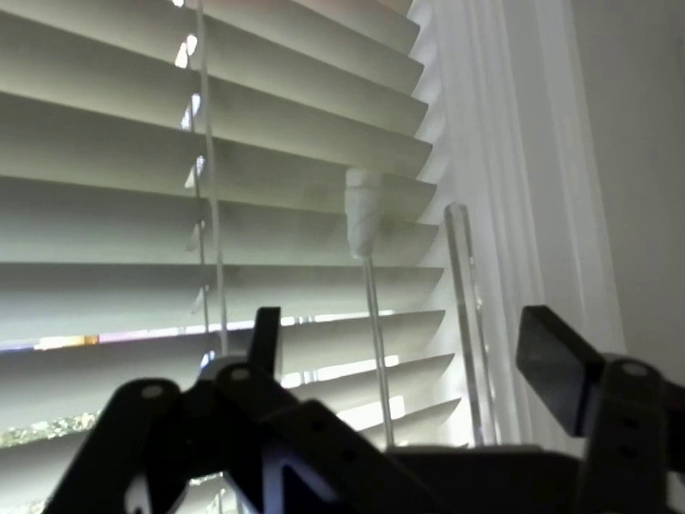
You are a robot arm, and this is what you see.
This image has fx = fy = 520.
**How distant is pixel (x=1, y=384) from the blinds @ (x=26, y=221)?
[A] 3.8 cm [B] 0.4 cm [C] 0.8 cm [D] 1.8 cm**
[A] 3.8 cm

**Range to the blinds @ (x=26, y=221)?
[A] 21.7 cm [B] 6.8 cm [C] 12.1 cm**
[C] 12.1 cm

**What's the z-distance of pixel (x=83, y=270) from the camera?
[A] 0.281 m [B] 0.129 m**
[B] 0.129 m

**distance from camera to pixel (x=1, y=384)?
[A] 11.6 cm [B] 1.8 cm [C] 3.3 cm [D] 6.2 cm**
[A] 11.6 cm

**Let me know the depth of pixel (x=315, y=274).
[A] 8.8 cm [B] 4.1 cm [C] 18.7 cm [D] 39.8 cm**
[C] 18.7 cm

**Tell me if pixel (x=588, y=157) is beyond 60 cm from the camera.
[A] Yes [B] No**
[B] No

